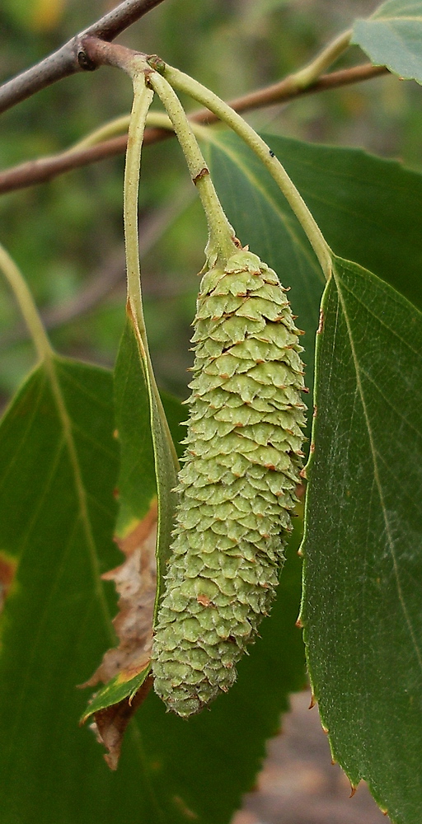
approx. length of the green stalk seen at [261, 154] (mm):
17
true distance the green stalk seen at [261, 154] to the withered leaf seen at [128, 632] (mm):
34
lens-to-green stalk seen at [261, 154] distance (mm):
84
